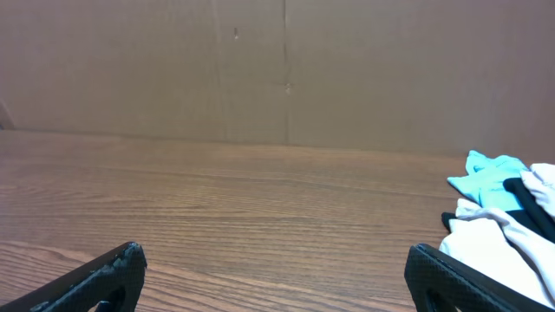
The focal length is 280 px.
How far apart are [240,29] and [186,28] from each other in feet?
0.387

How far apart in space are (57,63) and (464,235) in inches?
34.87

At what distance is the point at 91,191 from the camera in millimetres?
488

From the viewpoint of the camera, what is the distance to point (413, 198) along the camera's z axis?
0.443 m

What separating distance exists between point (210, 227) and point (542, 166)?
1.709ft

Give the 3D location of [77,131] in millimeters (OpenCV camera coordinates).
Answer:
(-541, -65, 764)

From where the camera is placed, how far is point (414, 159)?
0.565 meters

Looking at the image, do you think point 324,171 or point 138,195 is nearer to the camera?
point 138,195

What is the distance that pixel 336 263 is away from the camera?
0.330 m

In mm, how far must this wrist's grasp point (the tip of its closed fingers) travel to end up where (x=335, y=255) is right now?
271

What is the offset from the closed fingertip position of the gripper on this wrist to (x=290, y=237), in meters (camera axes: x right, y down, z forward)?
(0.021, 0.074, 0.278)

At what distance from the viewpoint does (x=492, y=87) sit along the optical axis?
515 mm

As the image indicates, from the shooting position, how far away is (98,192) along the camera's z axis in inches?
19.09

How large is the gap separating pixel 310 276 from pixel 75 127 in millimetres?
765

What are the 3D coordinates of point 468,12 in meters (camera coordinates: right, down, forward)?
(0.329, -0.241, 0.472)

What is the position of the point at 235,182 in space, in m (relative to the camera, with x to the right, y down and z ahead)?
(-0.071, 0.049, 0.505)

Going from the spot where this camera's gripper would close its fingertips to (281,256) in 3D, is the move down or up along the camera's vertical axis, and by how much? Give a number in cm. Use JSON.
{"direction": "down", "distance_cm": 8.9}

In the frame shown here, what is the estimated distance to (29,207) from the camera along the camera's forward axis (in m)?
0.452

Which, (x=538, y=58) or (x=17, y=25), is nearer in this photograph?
(x=538, y=58)

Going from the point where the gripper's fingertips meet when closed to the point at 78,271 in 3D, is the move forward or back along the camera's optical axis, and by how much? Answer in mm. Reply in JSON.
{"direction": "back", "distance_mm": 25}

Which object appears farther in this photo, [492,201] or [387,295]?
[492,201]

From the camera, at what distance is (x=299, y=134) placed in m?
0.632

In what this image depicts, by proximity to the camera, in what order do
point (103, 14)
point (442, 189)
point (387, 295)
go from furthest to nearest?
point (103, 14), point (442, 189), point (387, 295)

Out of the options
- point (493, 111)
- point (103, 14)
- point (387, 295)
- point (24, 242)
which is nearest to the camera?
point (387, 295)

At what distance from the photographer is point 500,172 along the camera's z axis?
18.57 inches

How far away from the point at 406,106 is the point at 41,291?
0.602 metres

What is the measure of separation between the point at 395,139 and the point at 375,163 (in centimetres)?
8.3
